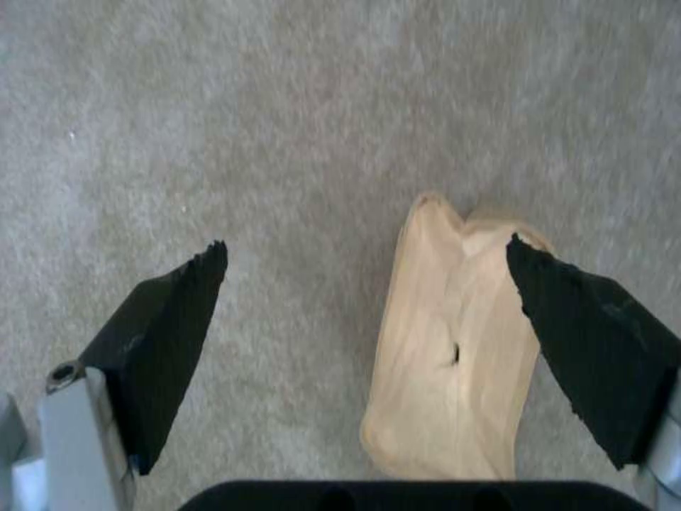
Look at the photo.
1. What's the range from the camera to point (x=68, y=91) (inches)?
I'd say 17.5 in.
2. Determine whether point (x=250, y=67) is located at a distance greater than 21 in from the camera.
No.
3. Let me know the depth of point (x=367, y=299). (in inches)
Looks like 12.2 in.
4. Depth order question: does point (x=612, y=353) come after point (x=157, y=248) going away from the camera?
No.
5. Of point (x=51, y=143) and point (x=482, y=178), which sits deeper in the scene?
It's point (x=51, y=143).
